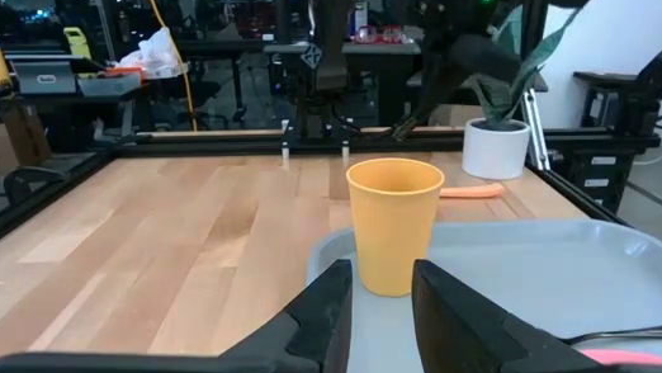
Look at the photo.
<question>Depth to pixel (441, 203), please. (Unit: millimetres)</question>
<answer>581 millimetres.</answer>
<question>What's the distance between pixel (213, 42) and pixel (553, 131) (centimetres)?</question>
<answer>280.3 centimetres.</answer>
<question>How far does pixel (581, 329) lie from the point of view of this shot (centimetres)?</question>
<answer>33.3 centimetres.</answer>
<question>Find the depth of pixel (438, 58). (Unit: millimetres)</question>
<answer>458 millimetres.</answer>
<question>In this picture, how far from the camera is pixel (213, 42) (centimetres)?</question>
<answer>310.8 centimetres.</answer>
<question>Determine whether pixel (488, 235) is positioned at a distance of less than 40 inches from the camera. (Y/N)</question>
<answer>Y.</answer>
